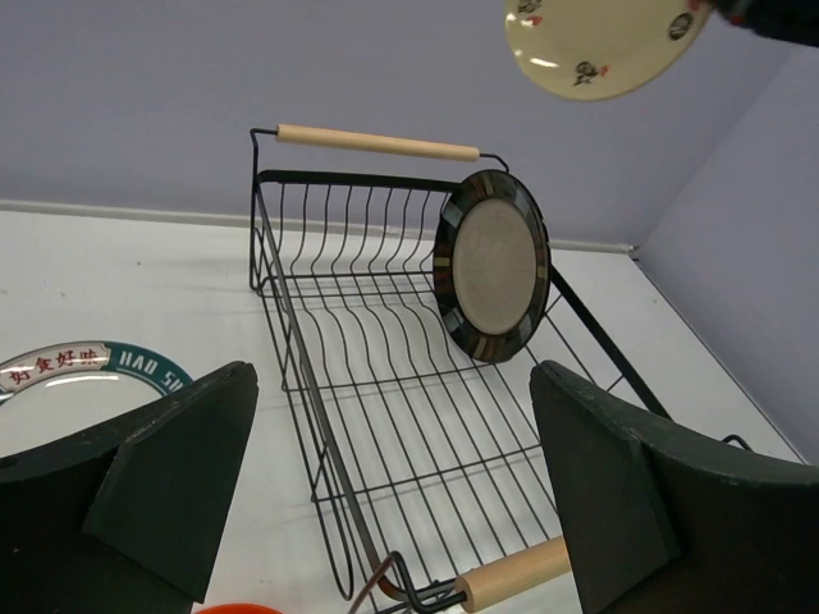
The vertical direction in the picture that takes the small beige plate at pixel x=586, y=50 to the black-rimmed plate at pixel x=493, y=259 is down.
Side of the gripper the small beige plate at pixel x=586, y=50 is on (as seen in the image): right
Keeping the gripper fixed, to line up with it the black-rimmed plate at pixel x=493, y=259 would have to be pushed in this view to the left.
With the small beige plate at pixel x=586, y=50 as reference, camera depth of the black-rimmed plate at pixel x=493, y=259: farther.
